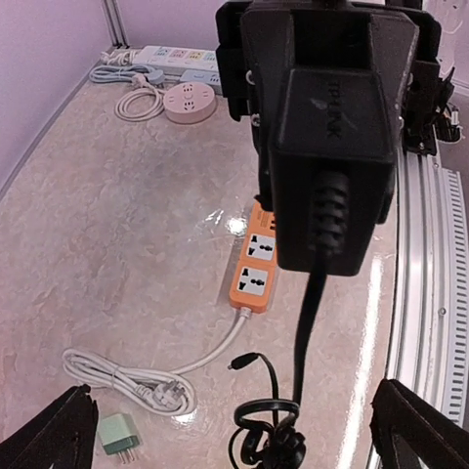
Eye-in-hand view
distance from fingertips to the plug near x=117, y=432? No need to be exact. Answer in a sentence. The fingertips are 34 cm from the plug near x=117, y=432.
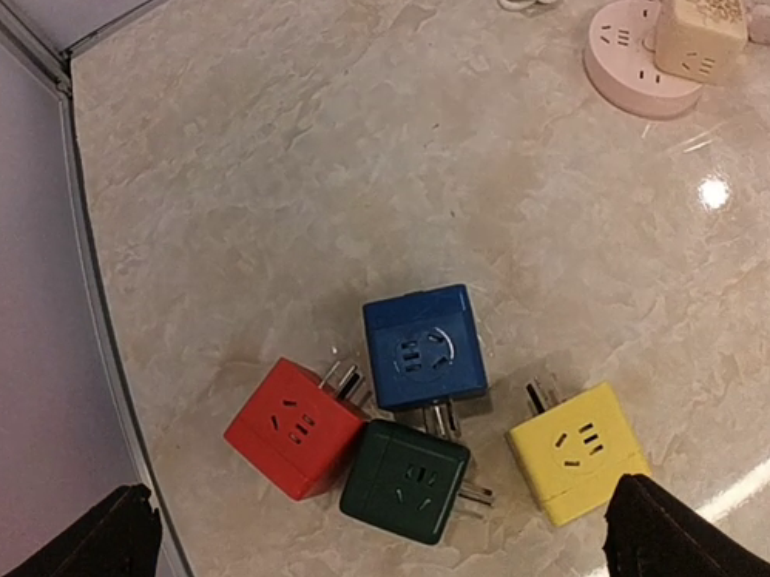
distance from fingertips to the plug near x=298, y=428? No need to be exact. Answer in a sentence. The fingertips are 20 cm from the plug near x=298, y=428.
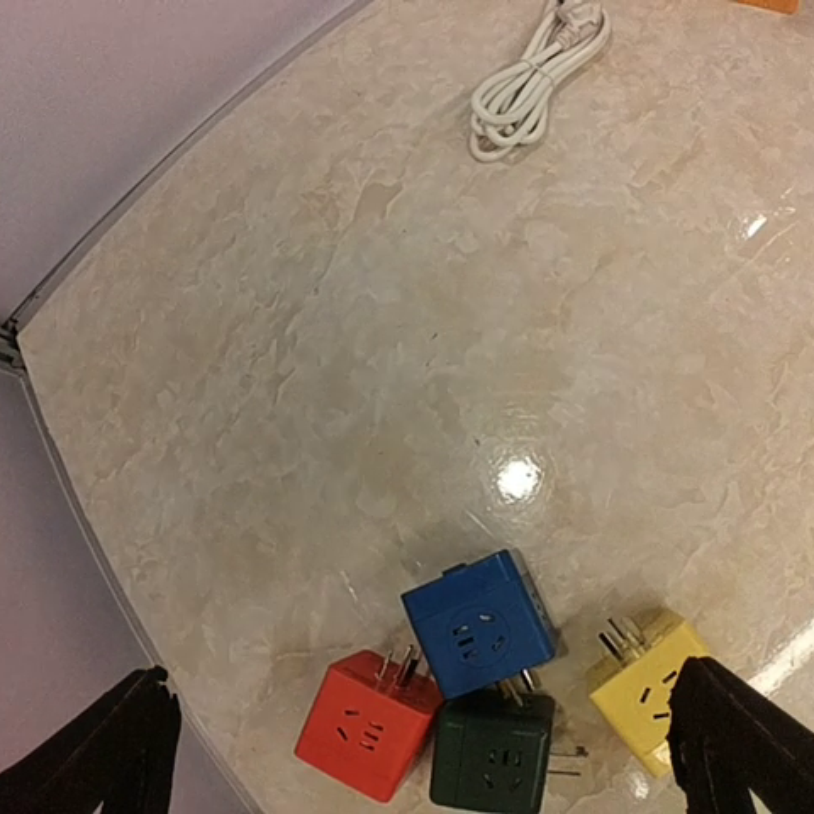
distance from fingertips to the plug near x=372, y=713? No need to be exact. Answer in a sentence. The fingertips are 21 cm from the plug near x=372, y=713.
